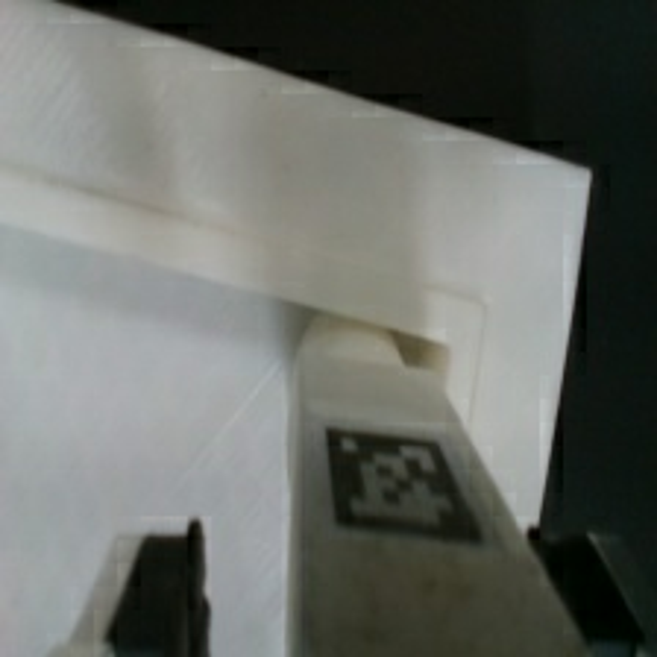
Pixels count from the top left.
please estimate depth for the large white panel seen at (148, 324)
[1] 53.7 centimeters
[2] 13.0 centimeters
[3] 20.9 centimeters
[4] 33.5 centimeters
2
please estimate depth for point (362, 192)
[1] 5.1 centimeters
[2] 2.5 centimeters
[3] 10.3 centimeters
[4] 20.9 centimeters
3
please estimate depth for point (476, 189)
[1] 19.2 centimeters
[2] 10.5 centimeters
2
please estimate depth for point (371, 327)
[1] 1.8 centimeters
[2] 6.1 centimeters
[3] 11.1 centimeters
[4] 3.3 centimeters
3
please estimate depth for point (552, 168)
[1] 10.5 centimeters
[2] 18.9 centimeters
1
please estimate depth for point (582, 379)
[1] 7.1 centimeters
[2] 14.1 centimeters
2
